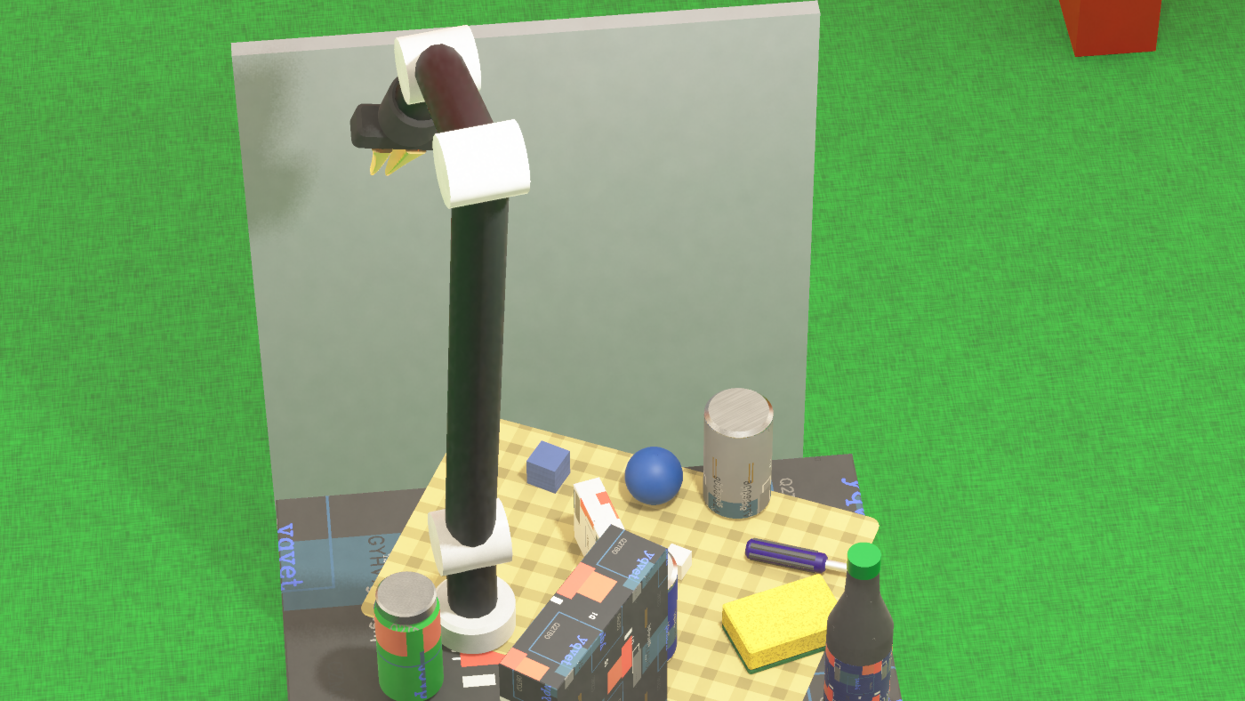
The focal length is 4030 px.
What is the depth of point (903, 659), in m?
4.559
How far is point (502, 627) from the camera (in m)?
3.764
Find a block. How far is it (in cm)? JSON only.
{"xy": [548, 467], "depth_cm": 390.4}
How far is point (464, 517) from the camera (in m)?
3.646
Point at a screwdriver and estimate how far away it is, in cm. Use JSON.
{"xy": [791, 557], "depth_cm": 383.8}
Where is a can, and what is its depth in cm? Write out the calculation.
Position in the image: (737, 453)
Opposite edges: (735, 519), (739, 388)
Size in pixels = √((739 - 735)² + (519 - 388)²) = 131 px
True size ≈ 13.2 cm
Depth = focal length · true size / size in pixels = 4030 · 13.2 / 131 = 406.1 cm
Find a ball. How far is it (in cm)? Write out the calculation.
Position in the image: (654, 475)
Opposite edges: (624, 475), (682, 475)
Size in pixels = 682 - 624 = 58 px
True size ≈ 5.6 cm
Depth = focal length · true size / size in pixels = 4030 · 5.6 / 58 = 389.1 cm
